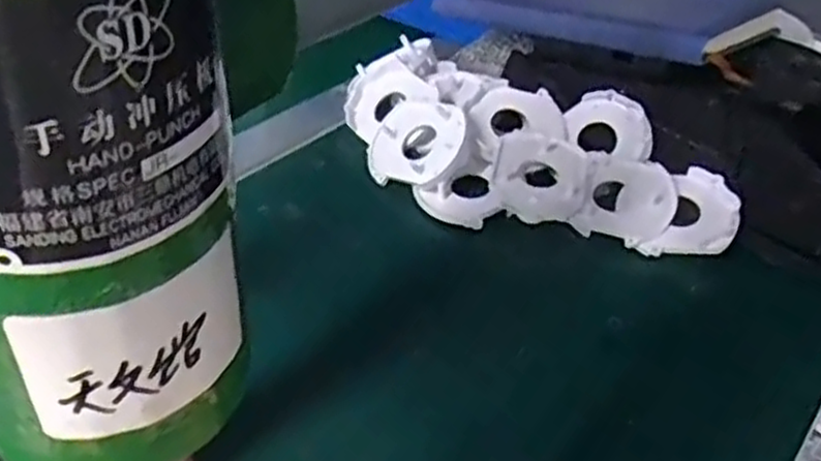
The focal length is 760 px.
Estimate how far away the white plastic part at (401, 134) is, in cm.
48.8
